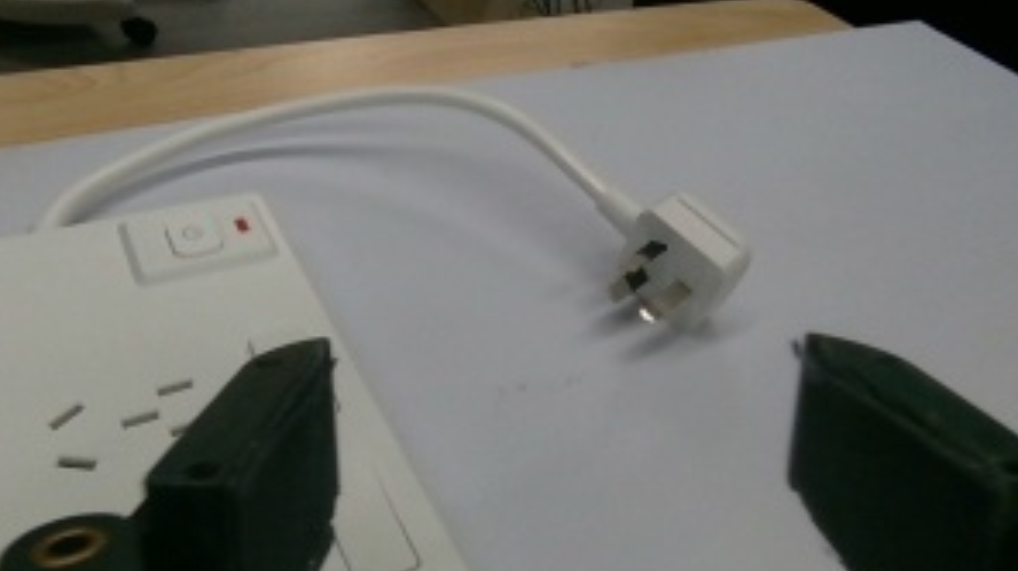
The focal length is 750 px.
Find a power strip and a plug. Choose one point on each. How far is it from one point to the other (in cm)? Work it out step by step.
Power strip: pixel (118, 311), depth ≈ 18.8 cm
Plug: pixel (686, 252), depth ≈ 23.0 cm
Offset across the image ≈ 15.6 cm
Depth offset = 23.0 - 18.8 = 4.2 cm
Distance = sqrt(offset across the image^2 + depth offset^2) = sqrt(15.6^2 + 4.2^2) = 16.2 cm
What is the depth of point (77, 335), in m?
0.18
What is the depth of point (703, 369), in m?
0.24
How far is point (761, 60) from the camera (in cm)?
41.3
